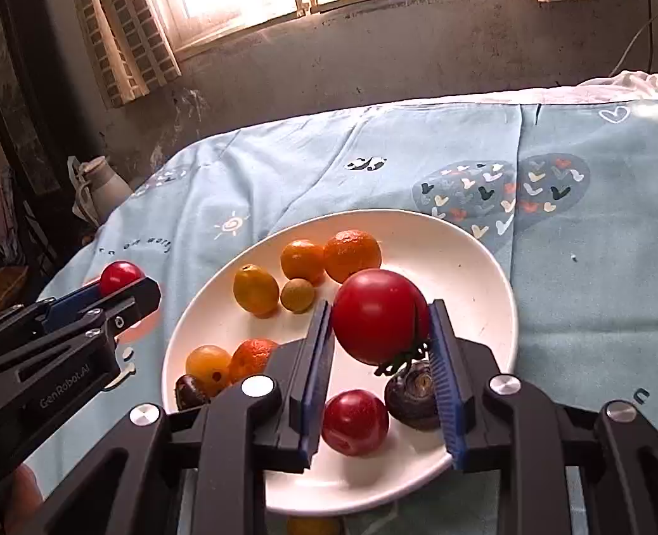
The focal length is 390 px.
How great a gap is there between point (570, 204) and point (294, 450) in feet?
1.00

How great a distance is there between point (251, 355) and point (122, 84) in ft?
3.43

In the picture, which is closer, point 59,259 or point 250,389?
point 250,389

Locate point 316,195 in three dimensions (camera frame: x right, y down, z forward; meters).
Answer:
(-0.015, -0.077, 0.419)

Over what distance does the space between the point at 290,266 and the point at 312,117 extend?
38.2 cm

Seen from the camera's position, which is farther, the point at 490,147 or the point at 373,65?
the point at 373,65

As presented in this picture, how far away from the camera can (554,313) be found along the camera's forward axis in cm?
22.9

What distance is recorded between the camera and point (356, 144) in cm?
50.9

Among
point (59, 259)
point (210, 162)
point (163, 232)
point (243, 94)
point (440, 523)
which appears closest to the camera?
point (440, 523)

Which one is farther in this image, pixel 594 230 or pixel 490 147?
pixel 490 147

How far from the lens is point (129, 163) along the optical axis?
1.41 m

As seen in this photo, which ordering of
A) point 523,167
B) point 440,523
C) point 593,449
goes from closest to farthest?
1. point 593,449
2. point 440,523
3. point 523,167

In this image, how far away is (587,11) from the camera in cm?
64.3

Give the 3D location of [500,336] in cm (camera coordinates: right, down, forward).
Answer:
(10.1, 4.4, 21.7)

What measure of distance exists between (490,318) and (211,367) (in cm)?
19.1

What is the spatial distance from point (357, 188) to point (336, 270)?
0.14 metres

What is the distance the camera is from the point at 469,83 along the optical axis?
902 millimetres

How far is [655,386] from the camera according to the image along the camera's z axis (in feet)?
0.53

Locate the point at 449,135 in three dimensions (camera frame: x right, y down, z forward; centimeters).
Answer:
(14.7, -16.0, 44.2)

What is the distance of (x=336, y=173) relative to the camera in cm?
47.0

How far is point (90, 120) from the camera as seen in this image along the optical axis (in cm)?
134.9

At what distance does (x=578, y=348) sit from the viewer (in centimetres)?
20.5

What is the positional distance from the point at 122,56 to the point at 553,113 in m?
1.15
